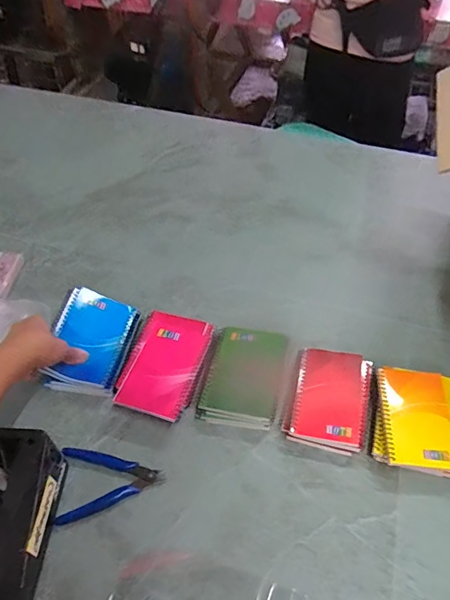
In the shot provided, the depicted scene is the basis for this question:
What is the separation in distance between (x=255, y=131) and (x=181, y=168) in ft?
0.69

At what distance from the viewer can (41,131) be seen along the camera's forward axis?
3.479 ft

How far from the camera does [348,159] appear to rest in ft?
3.28

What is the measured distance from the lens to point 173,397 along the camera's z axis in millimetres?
537

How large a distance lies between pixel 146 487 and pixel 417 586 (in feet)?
1.01

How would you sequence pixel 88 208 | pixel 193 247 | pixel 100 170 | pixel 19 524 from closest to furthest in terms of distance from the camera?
pixel 19 524 < pixel 193 247 < pixel 88 208 < pixel 100 170

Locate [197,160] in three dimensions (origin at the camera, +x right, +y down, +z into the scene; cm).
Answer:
(-5.6, -29.0, 98.8)

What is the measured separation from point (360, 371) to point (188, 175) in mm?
552

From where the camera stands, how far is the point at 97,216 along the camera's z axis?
0.84 metres

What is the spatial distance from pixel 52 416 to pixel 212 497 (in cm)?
23.5

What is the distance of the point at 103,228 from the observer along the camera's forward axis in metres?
0.81

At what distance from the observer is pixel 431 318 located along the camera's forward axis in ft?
2.19

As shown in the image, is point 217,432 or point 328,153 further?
point 328,153

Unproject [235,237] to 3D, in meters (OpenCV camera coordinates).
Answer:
(0.019, -0.109, 0.817)

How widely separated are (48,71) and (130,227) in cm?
201.4

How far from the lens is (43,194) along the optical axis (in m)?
0.90

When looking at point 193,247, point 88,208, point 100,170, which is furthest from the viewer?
point 100,170

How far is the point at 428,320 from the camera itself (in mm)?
664

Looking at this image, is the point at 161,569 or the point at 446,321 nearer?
the point at 161,569

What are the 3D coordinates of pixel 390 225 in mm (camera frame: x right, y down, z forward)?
(303, -132, 831)

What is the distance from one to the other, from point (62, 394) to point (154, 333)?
0.479 ft

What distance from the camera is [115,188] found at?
88.9 cm

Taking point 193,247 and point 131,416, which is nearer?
point 131,416
